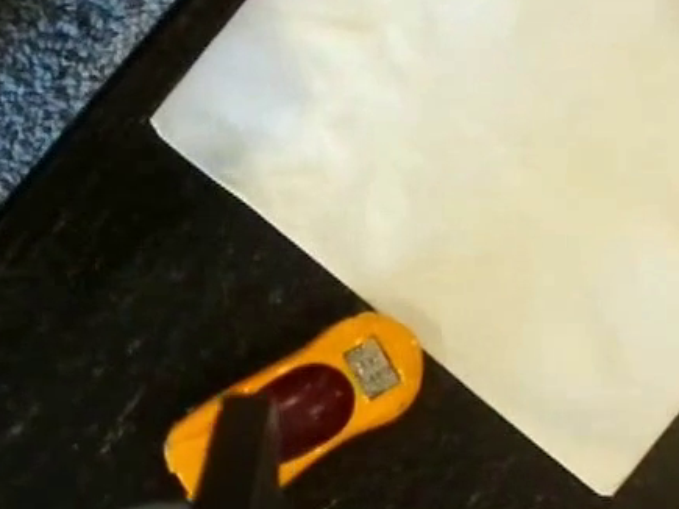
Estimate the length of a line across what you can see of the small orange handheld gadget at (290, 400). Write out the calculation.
Real span: about 2.7 cm
Edge pixels: (270, 367), (323, 455)
Apparent span = sqrt((323 - 270)^2 + (455 - 367)^2) = 103 px
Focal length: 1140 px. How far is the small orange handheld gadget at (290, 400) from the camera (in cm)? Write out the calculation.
Distance from the camera = focal length * real span / apparent span = 1140 * 2.7 / 103 = 29.9 cm
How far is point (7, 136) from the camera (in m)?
0.723
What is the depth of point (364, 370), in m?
0.302
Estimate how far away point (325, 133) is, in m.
0.307
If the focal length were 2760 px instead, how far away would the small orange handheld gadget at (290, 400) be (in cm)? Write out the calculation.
Distance from the camera = focal length * real span / apparent span = 2760 * 2.7 / 103 = 72.3 cm
